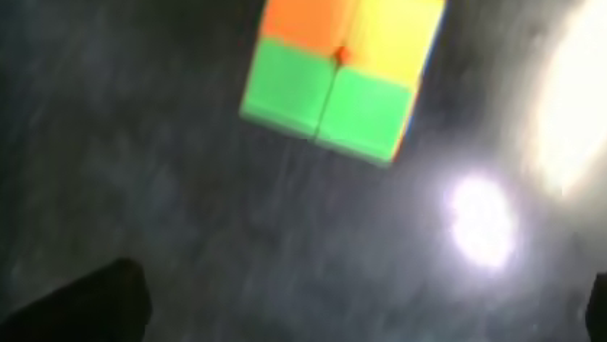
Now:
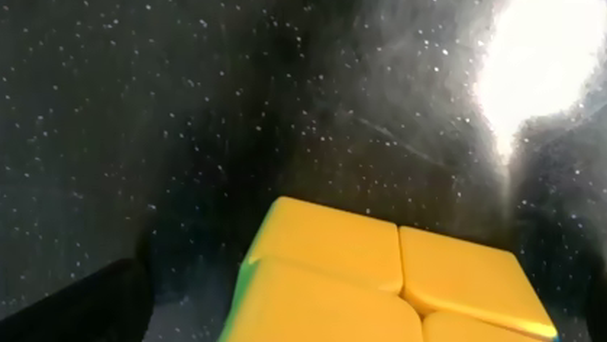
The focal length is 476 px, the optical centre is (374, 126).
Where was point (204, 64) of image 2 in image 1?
out of view
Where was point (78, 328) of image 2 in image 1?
on the gripper
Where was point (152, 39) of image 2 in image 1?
out of view
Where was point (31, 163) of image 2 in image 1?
out of view
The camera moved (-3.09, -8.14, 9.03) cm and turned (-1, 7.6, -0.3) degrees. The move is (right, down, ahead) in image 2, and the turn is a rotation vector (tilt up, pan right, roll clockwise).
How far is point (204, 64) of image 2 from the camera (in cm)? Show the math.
Same point in image 1: out of view, so can't triangulate
Depth ≈ 9.1 cm
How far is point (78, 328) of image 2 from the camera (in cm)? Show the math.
Same point in image 1: it moves with the camera, so can't triangulate
Depth ≈ 7.4 cm
